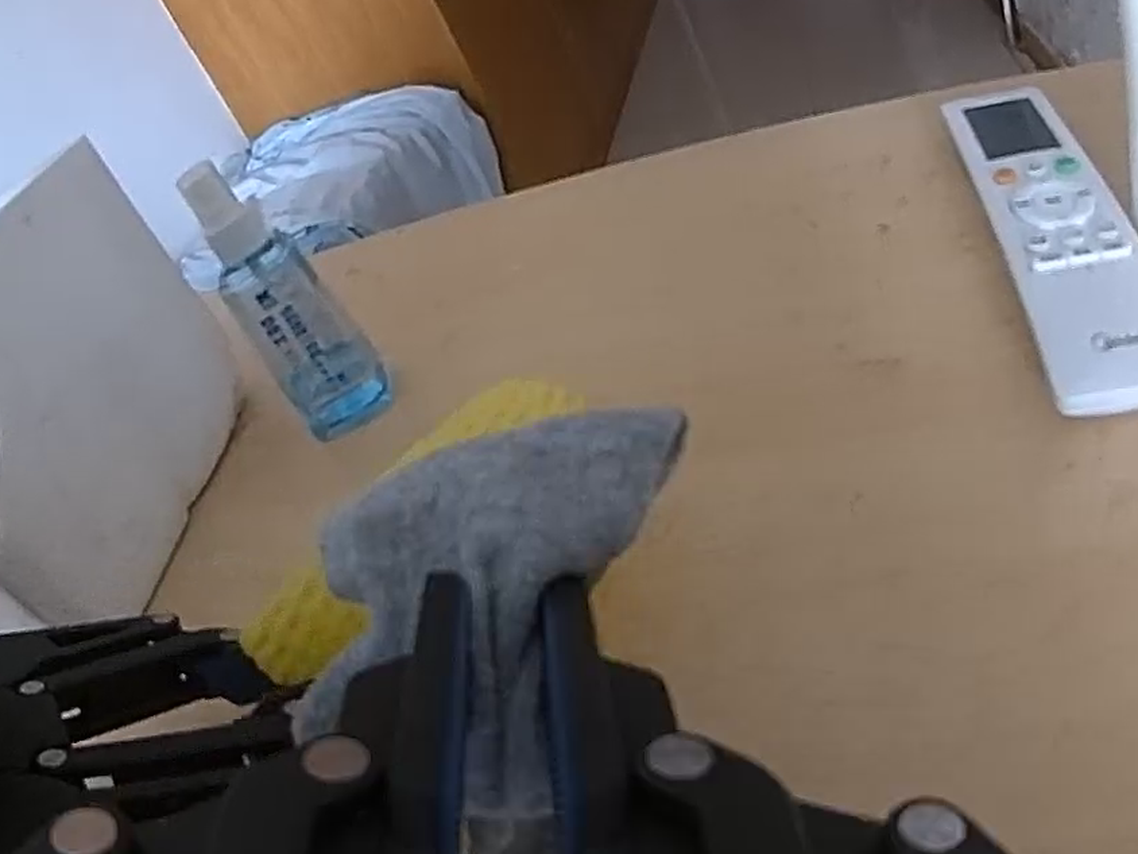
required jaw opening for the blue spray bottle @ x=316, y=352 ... 37 mm
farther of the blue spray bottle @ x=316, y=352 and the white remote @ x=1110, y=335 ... The blue spray bottle
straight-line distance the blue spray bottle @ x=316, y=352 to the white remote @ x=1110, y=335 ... 286 mm
